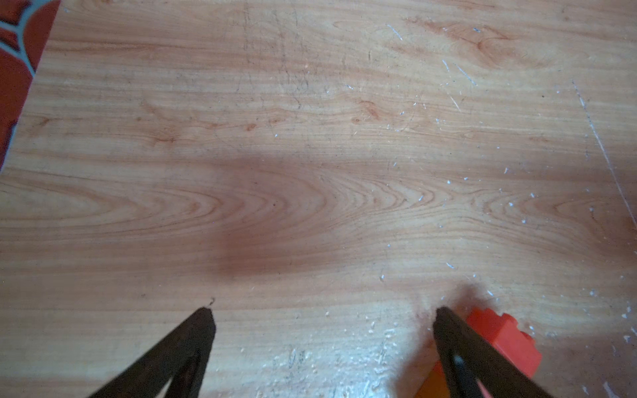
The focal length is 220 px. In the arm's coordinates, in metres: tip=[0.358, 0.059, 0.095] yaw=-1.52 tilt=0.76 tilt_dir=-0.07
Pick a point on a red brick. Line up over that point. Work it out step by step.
Red brick: pixel (500, 333)
Where the gripper would land: (310, 293)
Error right in the image ≈ 0.128 m
Error up in the image ≈ -0.023 m
Image right, in the arm's axes = (cos(yaw), sin(yaw)) = (cos(-1.52), sin(-1.52)) = (0.051, -0.999)
Image up, in the arm's axes = (-sin(yaw), cos(yaw)) = (0.999, 0.051)
Move = error right × image right + error up × image up = 0.128 × (0.051, -0.999) + (-0.023) × (0.999, 0.051) = (-0.016, -0.129) m
Goal = tip + move = (0.358, 0.059) + (-0.016, -0.129) = (0.342, -0.070) m
Distance to move = √((-0.016)² + (-0.129)²) = 0.130 m
Lined up before moving (within 0.02 m)? 0.130 ≥ 0.02, so no
